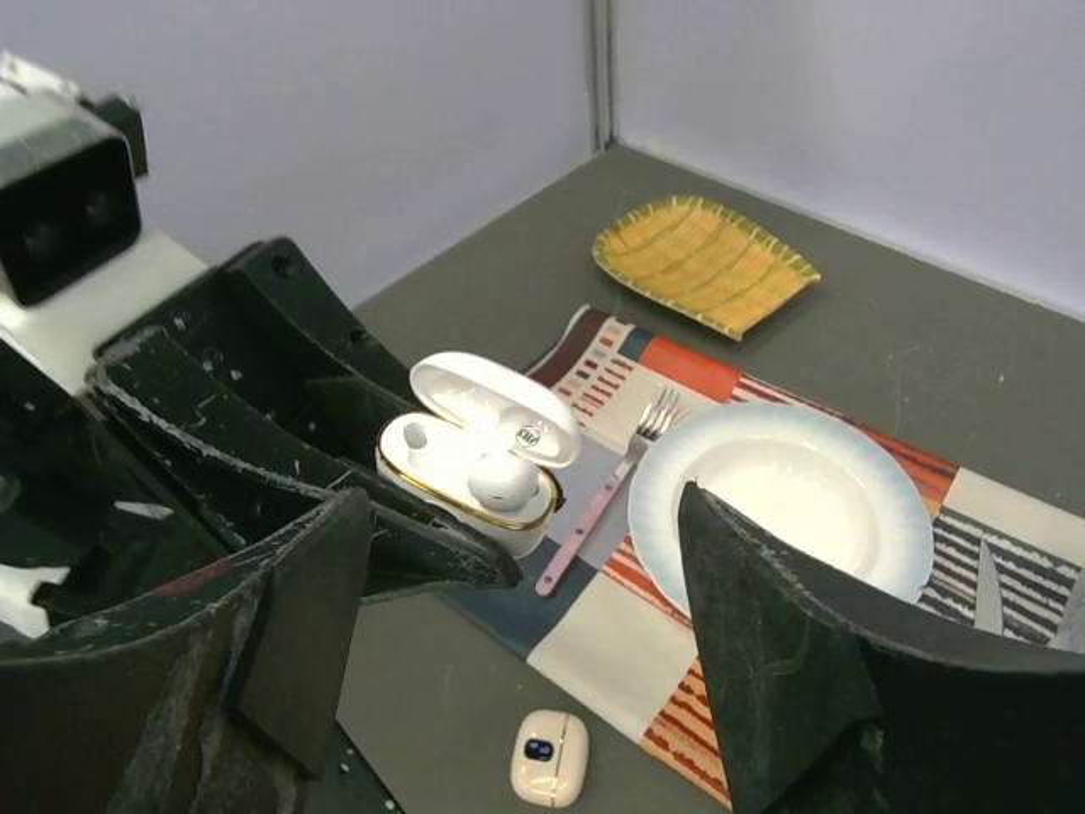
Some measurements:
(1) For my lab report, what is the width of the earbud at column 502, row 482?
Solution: 19mm
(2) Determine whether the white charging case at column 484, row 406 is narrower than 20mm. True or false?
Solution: False
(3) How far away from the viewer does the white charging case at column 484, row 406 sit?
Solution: 191mm
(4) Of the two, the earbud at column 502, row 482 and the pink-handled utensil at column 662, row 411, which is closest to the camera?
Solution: The earbud
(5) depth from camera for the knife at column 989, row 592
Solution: 455mm
